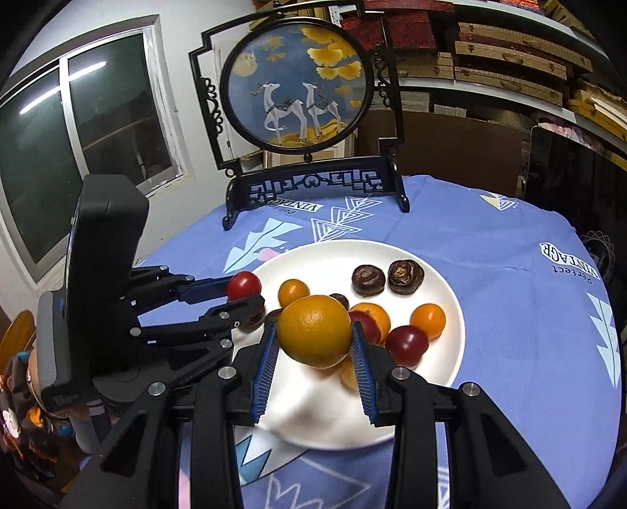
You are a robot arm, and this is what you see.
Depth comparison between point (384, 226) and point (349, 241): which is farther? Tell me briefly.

Point (384, 226), by depth.

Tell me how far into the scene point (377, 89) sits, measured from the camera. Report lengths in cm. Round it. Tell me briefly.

Close to 37 cm.

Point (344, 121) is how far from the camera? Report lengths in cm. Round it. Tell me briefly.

Close to 41 cm.

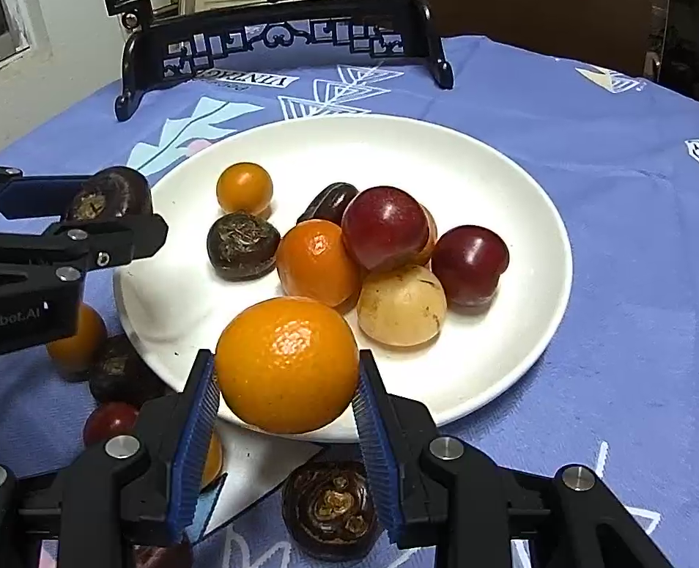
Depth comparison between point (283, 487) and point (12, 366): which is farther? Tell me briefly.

Point (12, 366), by depth.

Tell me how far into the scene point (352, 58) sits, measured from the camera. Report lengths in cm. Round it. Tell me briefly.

Close to 51 cm.

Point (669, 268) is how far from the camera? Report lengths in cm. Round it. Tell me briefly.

Close to 25 cm.

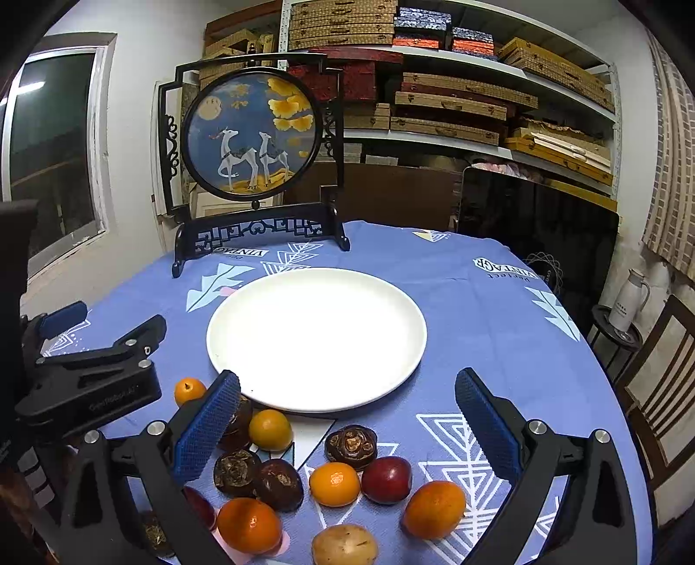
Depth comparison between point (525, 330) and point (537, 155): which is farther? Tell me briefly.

Point (537, 155), by depth.

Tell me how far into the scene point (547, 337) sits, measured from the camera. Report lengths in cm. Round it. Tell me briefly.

Close to 31 cm.

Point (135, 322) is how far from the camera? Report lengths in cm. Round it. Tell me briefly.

Close to 33 cm.

